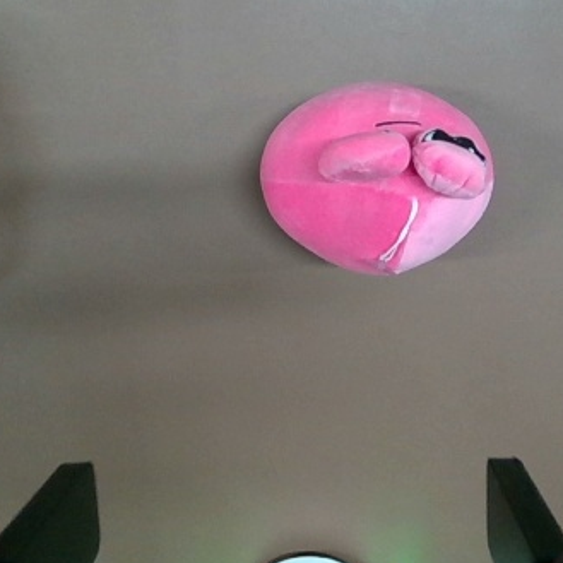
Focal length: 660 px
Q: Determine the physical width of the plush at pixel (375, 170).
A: 0.168 m
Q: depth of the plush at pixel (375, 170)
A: 0.425 m
